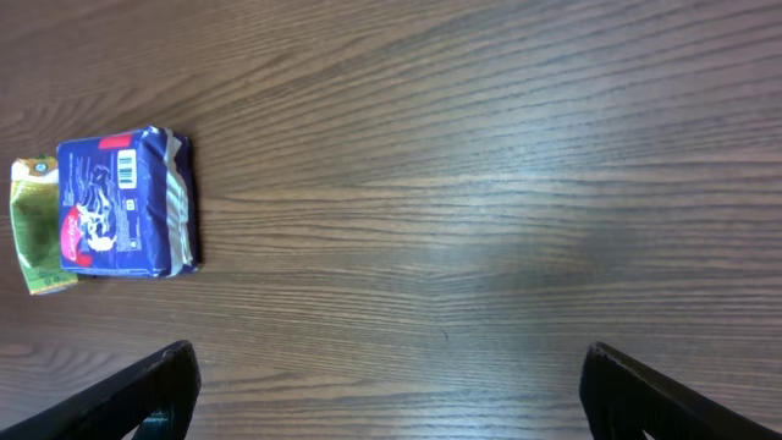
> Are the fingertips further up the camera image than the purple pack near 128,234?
No.
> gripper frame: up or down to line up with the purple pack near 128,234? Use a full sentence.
In the end effector's frame, the vertical direction toward the purple pack near 128,234 is down.
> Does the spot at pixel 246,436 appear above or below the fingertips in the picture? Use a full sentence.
The spot at pixel 246,436 appears below the fingertips in the picture.
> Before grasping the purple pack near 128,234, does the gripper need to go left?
Yes
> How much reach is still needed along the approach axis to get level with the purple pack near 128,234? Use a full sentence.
Depth-wise, along the approach, the purple pack near 128,234 lies in front of the fingers by 234 mm.
